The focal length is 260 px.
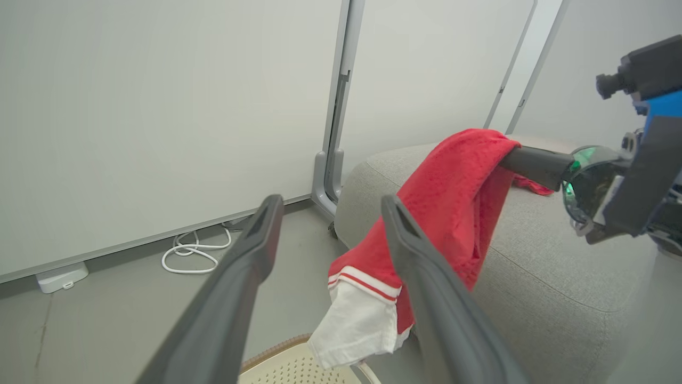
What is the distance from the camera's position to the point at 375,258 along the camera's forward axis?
25.1 cm

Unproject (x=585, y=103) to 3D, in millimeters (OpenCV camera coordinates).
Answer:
(1117, -362, 1143)

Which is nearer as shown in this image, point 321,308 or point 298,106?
point 321,308

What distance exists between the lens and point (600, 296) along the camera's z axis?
12.97 inches

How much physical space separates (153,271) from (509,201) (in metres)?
0.839

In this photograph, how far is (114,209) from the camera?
1.901 feet

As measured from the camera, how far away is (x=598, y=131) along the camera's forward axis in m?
1.131

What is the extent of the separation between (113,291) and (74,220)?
0.190 metres

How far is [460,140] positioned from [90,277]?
867 mm

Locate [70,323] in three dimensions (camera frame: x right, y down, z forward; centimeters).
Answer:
(-57.2, 29.8, 51.5)

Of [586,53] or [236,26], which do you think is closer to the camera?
[236,26]

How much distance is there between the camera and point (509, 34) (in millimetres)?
1221

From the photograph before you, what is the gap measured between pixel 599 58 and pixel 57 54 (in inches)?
69.30

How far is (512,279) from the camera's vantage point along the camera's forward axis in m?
0.369

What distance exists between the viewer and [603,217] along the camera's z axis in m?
0.146

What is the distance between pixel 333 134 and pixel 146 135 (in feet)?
1.707

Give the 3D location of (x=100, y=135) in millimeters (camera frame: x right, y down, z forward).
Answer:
(-481, -95, 503)

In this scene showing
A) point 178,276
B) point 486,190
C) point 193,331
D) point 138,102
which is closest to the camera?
point 193,331

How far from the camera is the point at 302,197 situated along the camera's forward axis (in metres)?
0.931

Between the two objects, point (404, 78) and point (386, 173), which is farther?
point (404, 78)

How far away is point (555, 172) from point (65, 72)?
2.317 ft

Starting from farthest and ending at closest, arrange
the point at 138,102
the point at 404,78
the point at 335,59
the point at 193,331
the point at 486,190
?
the point at 404,78
the point at 335,59
the point at 138,102
the point at 486,190
the point at 193,331

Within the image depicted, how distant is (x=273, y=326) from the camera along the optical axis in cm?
58.5
